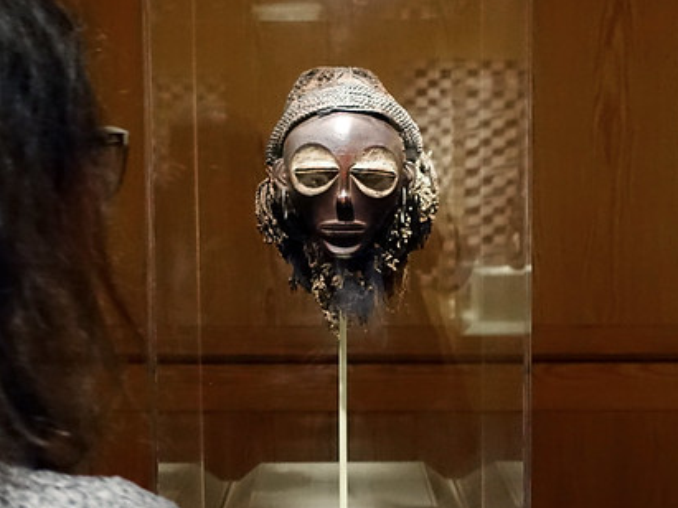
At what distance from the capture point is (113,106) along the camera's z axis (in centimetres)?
184

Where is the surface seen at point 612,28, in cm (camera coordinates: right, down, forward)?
(56, -46, 210)

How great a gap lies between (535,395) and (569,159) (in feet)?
1.62

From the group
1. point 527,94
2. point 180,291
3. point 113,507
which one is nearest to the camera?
point 113,507

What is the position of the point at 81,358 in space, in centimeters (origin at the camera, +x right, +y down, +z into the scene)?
(-19, 8, 76)

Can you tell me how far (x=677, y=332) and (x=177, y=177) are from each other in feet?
3.50

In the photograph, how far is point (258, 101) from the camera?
2036mm

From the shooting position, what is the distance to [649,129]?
2103 millimetres

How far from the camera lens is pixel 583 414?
83.9 inches

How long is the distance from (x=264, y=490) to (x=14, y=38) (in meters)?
1.54

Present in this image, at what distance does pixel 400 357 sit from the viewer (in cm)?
211

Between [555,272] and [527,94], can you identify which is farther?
[555,272]

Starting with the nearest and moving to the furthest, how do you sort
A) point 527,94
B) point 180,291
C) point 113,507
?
point 113,507, point 527,94, point 180,291

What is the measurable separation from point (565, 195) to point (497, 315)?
0.36 m

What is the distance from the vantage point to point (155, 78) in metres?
1.79

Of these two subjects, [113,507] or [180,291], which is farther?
[180,291]

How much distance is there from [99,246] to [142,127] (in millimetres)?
1028

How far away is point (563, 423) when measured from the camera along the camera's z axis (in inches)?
84.1

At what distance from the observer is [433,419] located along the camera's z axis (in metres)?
2.11

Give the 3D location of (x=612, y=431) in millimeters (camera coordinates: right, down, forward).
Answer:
(576, 373, 2135)

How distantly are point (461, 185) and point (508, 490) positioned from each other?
587mm

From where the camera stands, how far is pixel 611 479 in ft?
7.03

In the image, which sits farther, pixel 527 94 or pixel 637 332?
pixel 637 332
